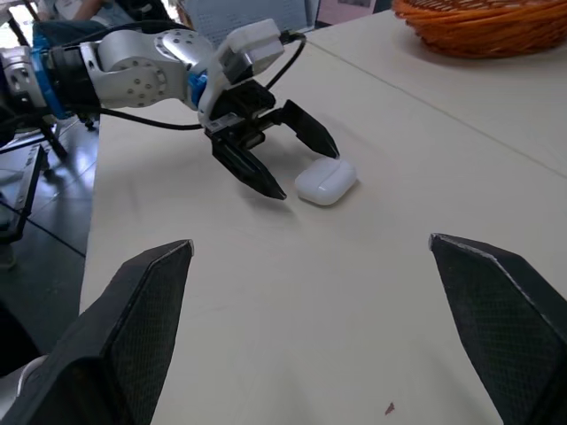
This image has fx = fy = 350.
- How far does the camera sit from the surface at x=261, y=36?
- It's 266 mm away.
- What's the camera's distance to the surface at x=229, y=88?
- 300 mm or so.
- How far does the surface at x=482, y=262 lie from the point of view of this shot?
- That's 78 mm.
- Give me the depth of the surface at x=508, y=34.
- The camera is 414 mm from the surface at x=508, y=34.
- Give me the range from the camera to the surface at x=360, y=190.
- 294 mm or so.
